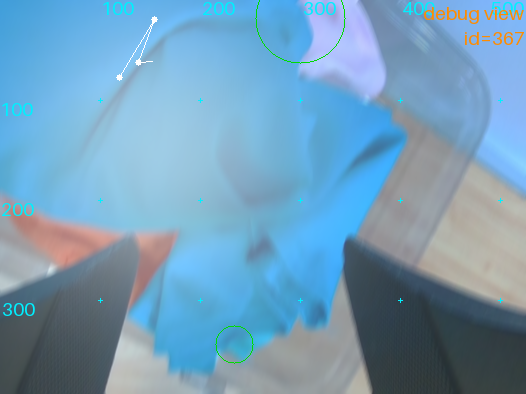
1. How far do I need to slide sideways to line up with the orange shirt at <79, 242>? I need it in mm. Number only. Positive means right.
-97
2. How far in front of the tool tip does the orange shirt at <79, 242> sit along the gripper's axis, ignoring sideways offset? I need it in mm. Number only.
36
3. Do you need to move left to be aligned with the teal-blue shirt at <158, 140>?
yes
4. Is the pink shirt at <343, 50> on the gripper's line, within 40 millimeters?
no
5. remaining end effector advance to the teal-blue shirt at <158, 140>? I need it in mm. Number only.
68
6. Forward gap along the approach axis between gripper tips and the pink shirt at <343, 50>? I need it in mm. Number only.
183
